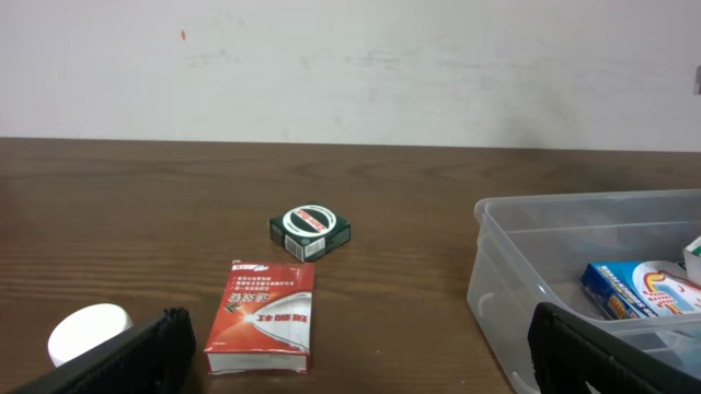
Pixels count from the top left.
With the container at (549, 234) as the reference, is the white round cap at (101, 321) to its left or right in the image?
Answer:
left
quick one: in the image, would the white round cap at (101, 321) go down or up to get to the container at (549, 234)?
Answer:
up
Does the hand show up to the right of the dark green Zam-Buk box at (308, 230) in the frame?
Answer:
yes
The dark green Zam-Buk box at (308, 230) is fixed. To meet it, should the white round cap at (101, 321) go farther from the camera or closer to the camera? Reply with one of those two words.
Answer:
farther
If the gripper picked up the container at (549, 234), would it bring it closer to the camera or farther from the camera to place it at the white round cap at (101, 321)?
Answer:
closer
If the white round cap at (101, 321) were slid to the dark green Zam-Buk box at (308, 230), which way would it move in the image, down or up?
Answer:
up
